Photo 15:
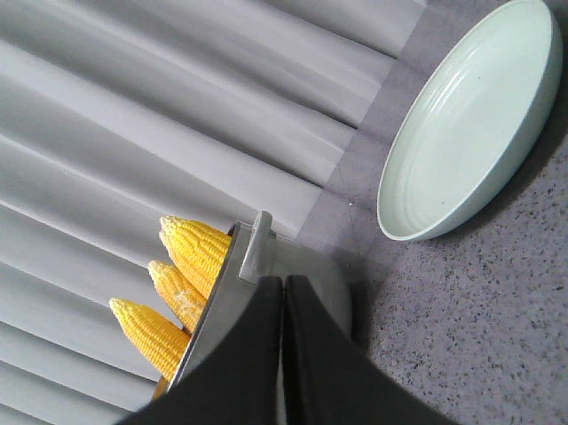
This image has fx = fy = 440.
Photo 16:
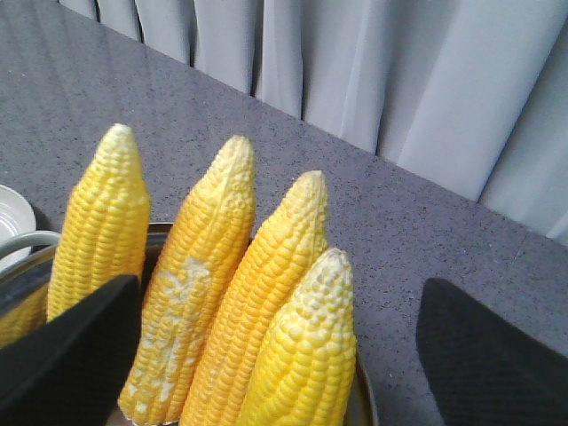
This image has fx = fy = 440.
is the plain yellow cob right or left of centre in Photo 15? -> Left.
